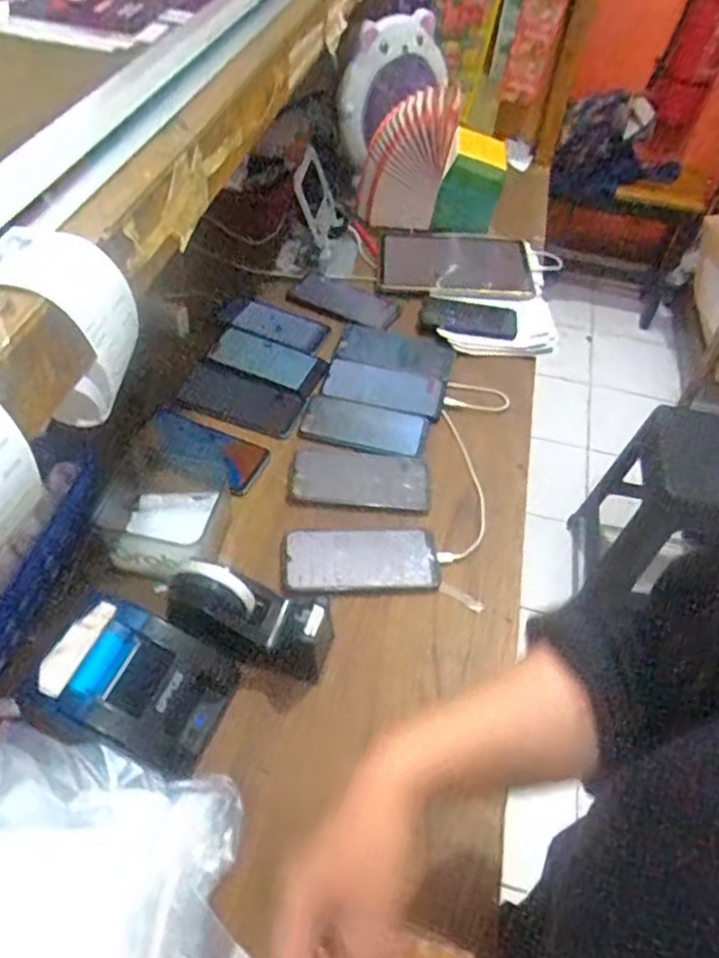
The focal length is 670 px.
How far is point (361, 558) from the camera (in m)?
0.726
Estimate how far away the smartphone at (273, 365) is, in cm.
94.1
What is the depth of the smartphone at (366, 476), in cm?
80.8
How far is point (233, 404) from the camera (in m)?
0.886
